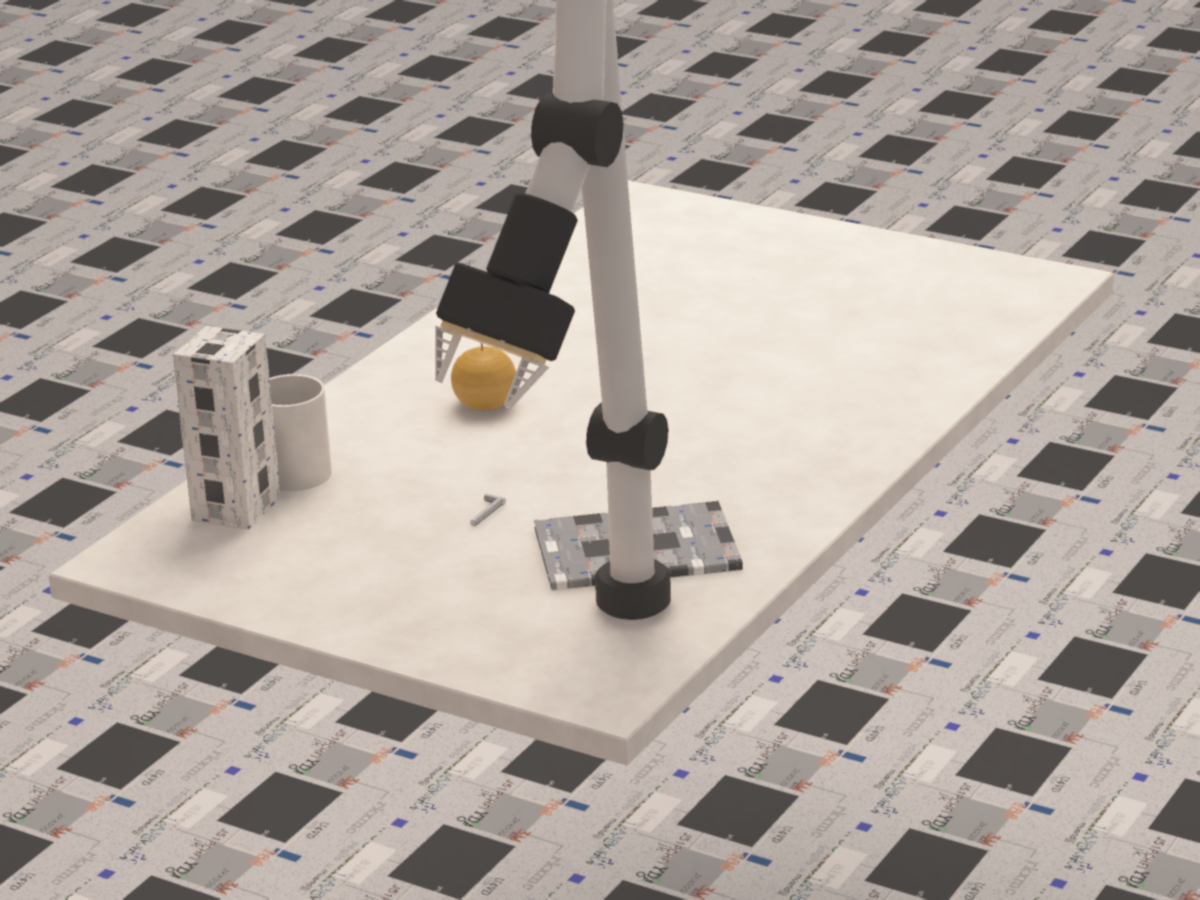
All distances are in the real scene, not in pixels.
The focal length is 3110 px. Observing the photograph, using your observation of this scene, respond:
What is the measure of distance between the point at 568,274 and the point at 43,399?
211.4cm

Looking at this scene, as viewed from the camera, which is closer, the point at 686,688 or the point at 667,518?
the point at 686,688

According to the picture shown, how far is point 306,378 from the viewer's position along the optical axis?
3.344 metres

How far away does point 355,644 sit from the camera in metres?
3.037

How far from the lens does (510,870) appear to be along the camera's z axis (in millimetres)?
4296

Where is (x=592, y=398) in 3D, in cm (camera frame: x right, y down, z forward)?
(-0.8, -5.8, 349.9)

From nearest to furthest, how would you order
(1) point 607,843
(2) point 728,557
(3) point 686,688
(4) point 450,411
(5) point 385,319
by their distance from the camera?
(3) point 686,688 → (2) point 728,557 → (4) point 450,411 → (1) point 607,843 → (5) point 385,319

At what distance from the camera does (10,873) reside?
4.335 m

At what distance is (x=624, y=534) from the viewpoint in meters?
3.030

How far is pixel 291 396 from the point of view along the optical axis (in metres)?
3.358

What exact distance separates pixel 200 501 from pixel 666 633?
0.549 metres

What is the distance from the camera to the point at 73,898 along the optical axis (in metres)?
4.276

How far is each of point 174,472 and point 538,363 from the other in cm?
282.5

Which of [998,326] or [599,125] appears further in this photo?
[998,326]

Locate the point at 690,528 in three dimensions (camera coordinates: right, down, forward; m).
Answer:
(0.093, 0.081, 3.201)

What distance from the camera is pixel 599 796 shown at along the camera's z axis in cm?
445.1

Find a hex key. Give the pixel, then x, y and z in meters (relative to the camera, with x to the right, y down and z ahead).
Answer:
(489,509), at (-0.116, 0.062, 3.260)

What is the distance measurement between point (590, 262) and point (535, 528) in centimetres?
43.0

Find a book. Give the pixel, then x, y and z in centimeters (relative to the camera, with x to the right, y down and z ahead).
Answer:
(674, 543), at (7.6, 9.6, 317.4)
